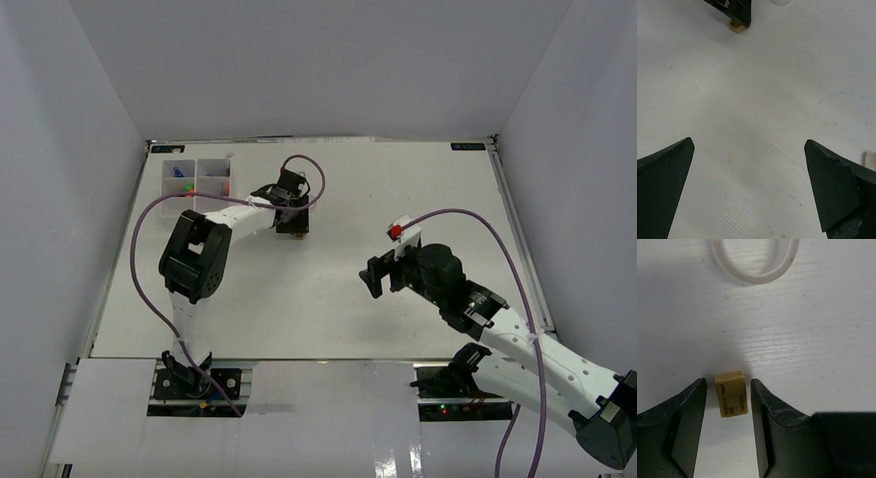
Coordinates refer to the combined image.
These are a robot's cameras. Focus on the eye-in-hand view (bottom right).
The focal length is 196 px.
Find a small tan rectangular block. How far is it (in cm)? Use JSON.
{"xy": [731, 399], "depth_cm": 14.4}
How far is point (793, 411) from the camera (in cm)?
8.4
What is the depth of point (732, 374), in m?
0.146
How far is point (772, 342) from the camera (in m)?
0.147
